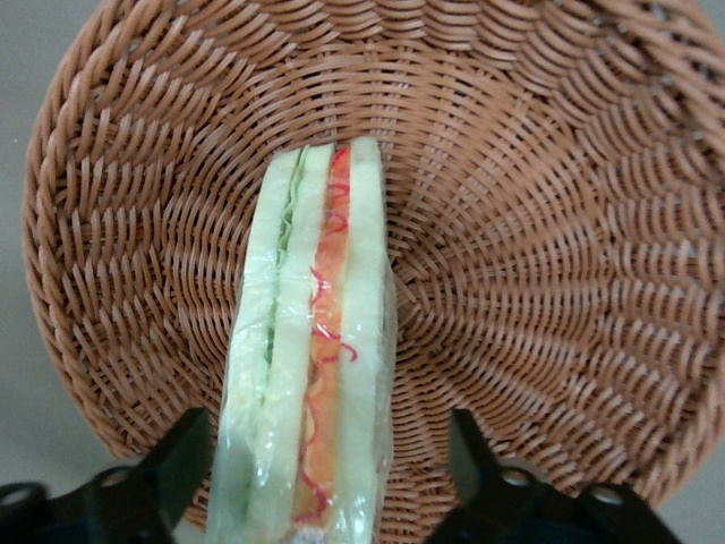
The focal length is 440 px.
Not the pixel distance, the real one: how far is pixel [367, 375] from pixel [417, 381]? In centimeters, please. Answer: 9.7
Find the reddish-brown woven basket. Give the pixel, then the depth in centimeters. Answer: [544, 261], 19.9 cm
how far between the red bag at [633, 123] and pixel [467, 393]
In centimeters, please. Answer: Not in the image
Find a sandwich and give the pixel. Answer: [312, 353]
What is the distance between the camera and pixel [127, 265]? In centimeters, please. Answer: 21.1
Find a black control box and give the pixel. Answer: Not in view
